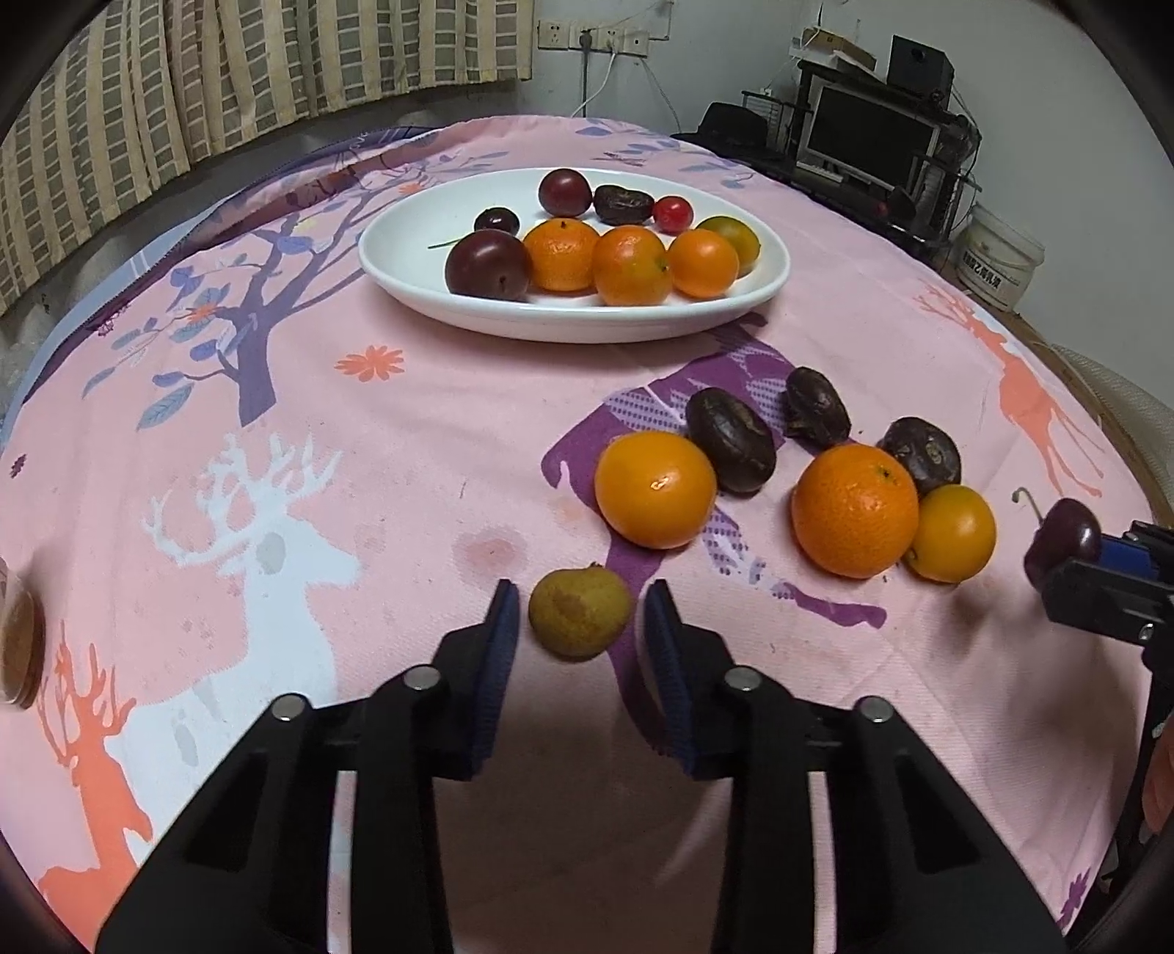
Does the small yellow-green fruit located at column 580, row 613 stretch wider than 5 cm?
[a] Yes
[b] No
b
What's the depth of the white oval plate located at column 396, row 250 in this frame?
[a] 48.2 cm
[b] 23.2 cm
b
